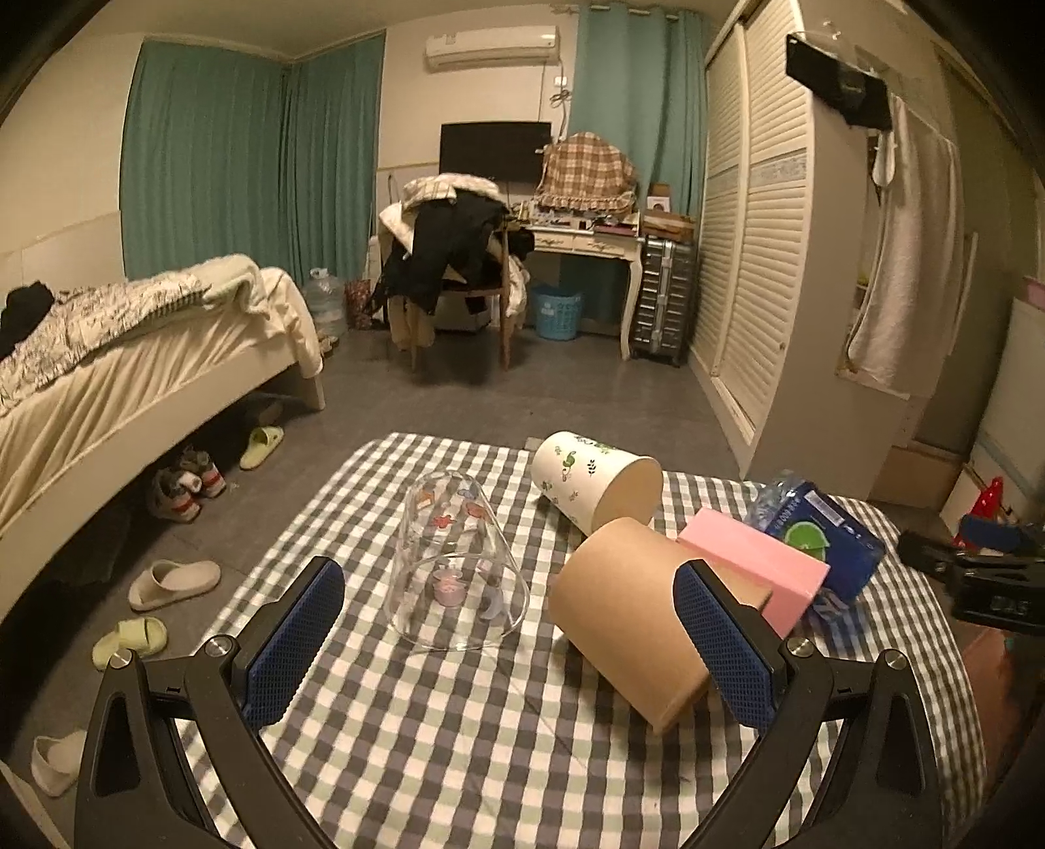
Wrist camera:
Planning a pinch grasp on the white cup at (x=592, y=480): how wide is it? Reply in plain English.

About 2.4in.

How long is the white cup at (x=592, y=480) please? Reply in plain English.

Probably 4.0in.

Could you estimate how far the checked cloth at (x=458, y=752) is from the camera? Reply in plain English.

The camera is 6.0in from the checked cloth at (x=458, y=752).

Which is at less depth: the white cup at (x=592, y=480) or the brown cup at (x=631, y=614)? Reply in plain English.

The brown cup, it seems.

